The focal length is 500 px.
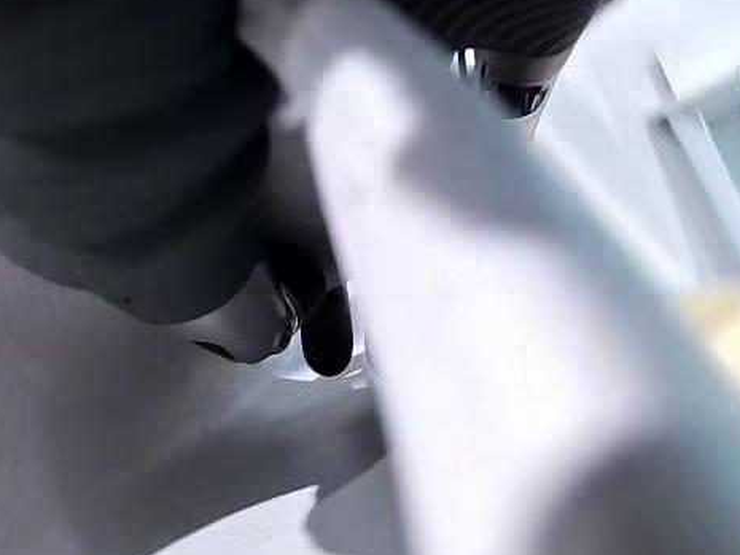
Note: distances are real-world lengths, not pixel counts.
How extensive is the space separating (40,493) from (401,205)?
0.346 ft

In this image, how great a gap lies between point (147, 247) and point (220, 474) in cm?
7.0

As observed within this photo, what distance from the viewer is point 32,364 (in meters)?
0.110

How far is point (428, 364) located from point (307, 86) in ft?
0.122

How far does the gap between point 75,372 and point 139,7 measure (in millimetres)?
94

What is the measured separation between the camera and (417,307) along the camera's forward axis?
2.31 inches

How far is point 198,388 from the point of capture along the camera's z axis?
12.6cm

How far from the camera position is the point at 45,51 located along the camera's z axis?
4.7 centimetres

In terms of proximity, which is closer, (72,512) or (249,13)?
(249,13)

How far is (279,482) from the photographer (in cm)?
11.5

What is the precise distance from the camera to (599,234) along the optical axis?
58mm

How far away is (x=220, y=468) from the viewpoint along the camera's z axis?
12.0cm

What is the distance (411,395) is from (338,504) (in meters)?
0.057

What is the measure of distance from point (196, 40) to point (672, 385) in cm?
5.9

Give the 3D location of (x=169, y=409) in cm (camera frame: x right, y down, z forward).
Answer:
(-5.0, 3.3, 12.4)

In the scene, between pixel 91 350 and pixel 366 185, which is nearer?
pixel 366 185

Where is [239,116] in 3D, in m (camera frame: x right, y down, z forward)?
(-0.016, -0.020, 0.063)

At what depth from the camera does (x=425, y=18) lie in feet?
0.251

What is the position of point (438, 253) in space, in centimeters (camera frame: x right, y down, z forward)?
(0.8, -0.3, 5.8)

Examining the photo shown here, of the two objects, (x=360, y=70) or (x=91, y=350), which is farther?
(x=91, y=350)

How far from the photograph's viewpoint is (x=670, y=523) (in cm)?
4.4
